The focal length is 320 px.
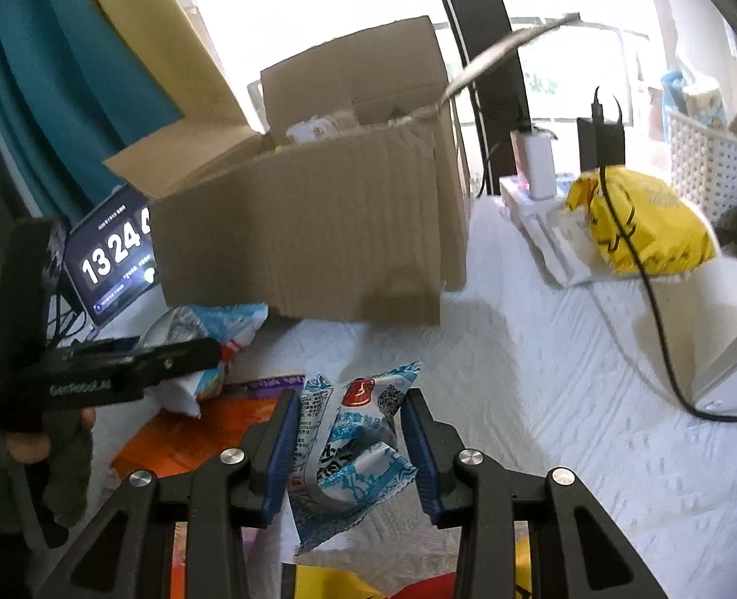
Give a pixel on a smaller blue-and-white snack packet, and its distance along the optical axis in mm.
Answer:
(355, 456), 92 mm

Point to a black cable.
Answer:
(663, 338)

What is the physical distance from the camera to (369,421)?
9.6 cm

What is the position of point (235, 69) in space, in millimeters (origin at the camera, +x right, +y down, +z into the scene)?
(-756, -1375, 1391)

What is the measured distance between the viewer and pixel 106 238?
36.7cm

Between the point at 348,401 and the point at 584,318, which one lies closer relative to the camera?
the point at 348,401

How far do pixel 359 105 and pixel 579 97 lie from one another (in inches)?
69.17

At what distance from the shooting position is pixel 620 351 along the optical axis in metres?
0.144

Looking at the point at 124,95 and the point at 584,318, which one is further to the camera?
the point at 124,95

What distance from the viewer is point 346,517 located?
0.088 meters

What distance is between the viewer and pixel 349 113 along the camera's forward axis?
0.340 meters

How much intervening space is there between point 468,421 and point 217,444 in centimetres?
13.5

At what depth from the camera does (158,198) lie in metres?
0.223

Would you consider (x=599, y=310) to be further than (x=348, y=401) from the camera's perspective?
Yes

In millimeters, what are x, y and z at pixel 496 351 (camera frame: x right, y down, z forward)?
(76, 30, 177)

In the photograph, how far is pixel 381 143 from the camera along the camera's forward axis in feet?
0.498

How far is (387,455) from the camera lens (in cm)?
8.3

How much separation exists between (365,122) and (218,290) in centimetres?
26.9

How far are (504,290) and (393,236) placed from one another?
0.095 m
